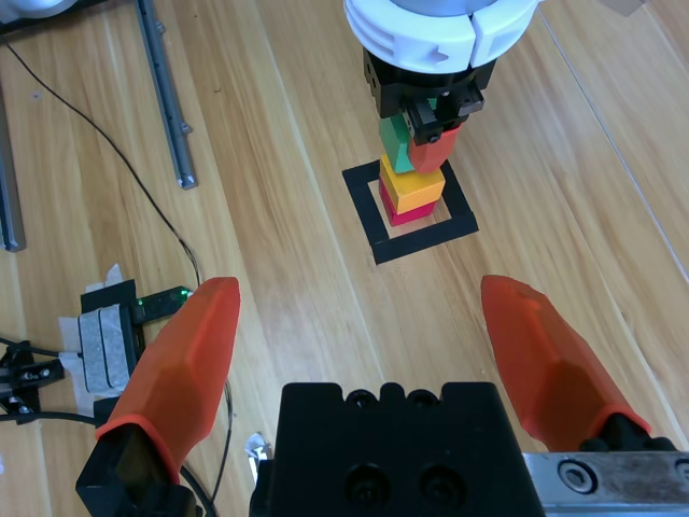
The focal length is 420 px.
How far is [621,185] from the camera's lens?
396mm

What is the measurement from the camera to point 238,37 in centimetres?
46.7

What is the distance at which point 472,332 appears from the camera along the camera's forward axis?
0.38m

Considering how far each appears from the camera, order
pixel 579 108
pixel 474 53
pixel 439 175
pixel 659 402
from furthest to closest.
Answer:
pixel 579 108 > pixel 659 402 > pixel 439 175 > pixel 474 53

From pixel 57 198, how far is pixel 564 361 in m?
0.50

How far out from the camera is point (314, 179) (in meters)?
0.42

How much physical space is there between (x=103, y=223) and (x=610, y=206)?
1.633 feet

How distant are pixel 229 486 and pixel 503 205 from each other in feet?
1.17

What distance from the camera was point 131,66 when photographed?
0.47 meters

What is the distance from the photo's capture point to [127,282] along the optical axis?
411 millimetres

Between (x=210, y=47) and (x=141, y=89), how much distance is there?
0.292 feet

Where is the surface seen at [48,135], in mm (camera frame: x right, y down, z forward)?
(-323, -145, 456)

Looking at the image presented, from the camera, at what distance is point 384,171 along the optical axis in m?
0.34

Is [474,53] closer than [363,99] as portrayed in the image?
Yes

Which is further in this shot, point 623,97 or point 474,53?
point 623,97

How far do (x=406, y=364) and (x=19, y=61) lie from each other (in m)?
0.55

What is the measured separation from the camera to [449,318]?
0.38 m

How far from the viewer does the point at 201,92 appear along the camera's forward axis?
1.490ft

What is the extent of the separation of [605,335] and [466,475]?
0.37 metres

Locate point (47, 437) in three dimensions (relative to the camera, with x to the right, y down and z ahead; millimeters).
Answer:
(-273, 156, 383)

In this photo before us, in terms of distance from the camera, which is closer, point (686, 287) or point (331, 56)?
point (686, 287)

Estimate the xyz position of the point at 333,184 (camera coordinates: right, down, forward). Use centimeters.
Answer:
(-1.1, -8.2, 41.9)

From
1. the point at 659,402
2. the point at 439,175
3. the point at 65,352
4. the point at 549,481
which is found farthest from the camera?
the point at 65,352
